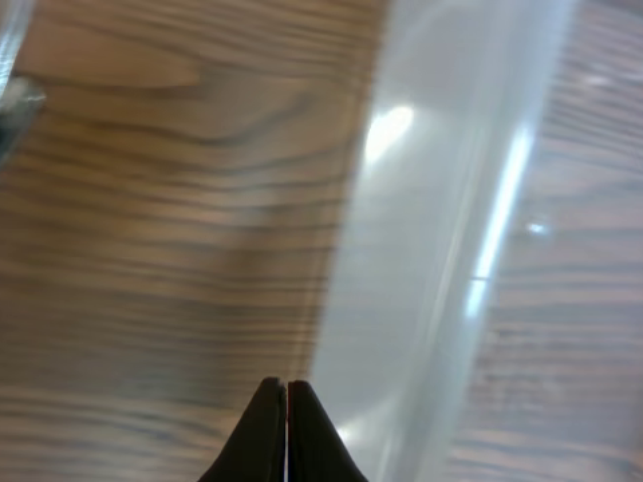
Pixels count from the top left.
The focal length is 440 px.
> depth of point (568, 391)
(Unit: millimeters)
Approx. 200mm
> What depth does the camera see point (429, 326) at? (Unit: millimeters)
Approx. 178mm
> Report the depth value at point (422, 324). (Unit: millimeters)
Approx. 177mm
> depth from camera for point (596, 114)
(Unit: millimeters)
Approx. 180mm
> How much distance lies between point (568, 391) and point (523, 66), point to point? (Unit: millimeters)
Approx. 141mm
